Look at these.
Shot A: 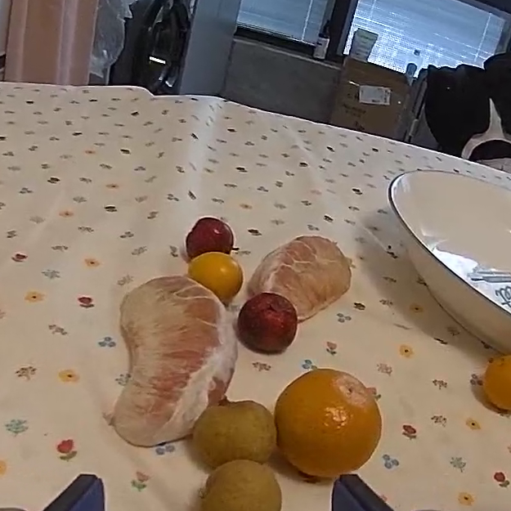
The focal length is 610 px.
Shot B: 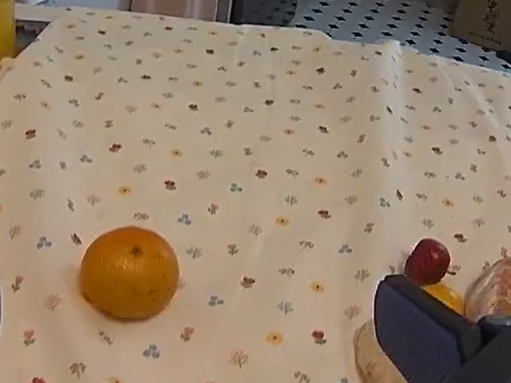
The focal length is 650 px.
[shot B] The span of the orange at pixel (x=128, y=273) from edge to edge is 4 cm.
